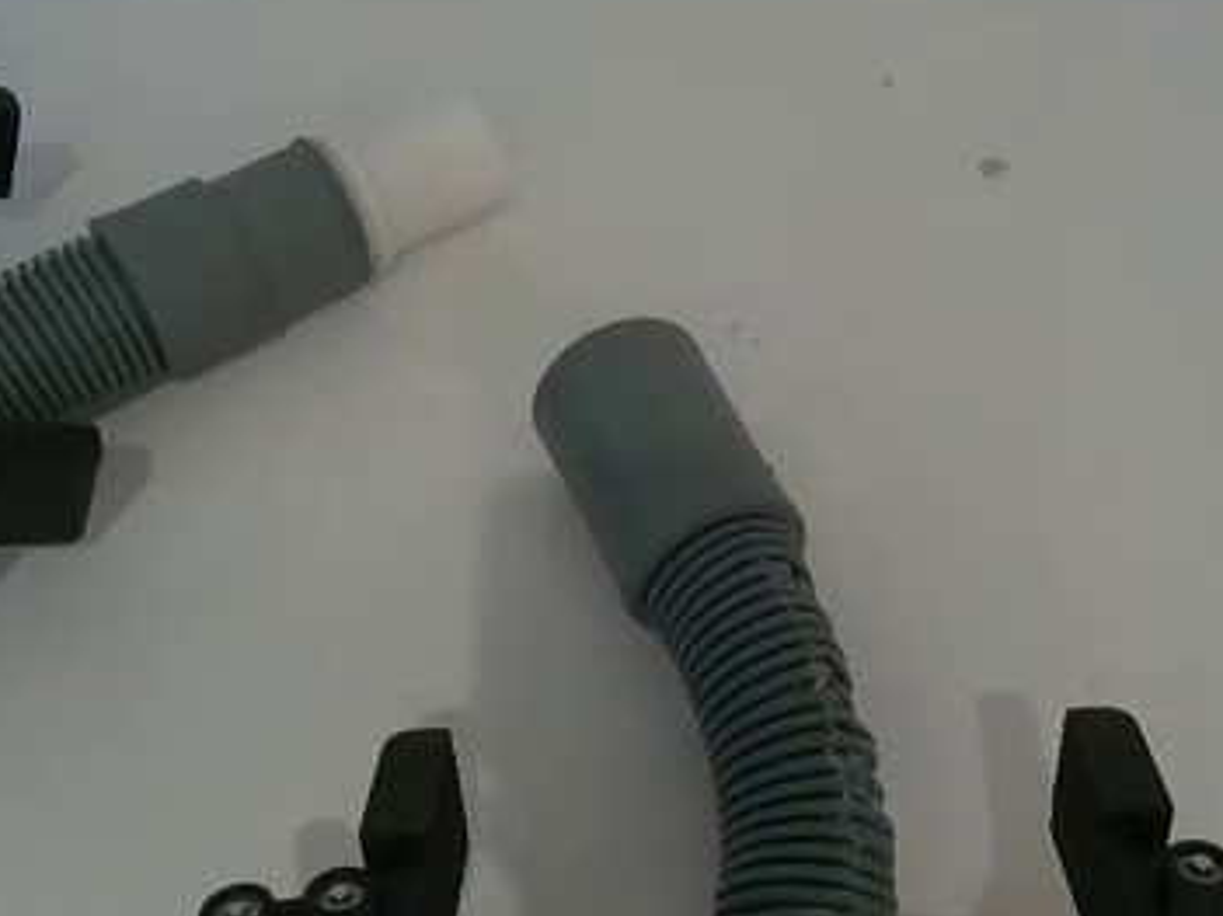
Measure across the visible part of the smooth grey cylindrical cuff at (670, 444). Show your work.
True size ≈ 2.3 cm
Endpoints: (573, 495), (734, 412)
Apparent size = √((734 - 573)² + (495 - 412)²) = 181 px
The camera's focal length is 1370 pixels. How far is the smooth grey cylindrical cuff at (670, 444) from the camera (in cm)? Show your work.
Depth = focal length × true size / apparent size = 1370 × 2.3 / 181 = 17.4 cm
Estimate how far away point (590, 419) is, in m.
0.172
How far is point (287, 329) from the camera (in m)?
0.206
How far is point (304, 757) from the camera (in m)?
0.177
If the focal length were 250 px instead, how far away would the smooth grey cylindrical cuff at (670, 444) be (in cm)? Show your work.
Depth = focal length × true size / apparent size = 250 × 2.3 / 181 = 3.2 cm
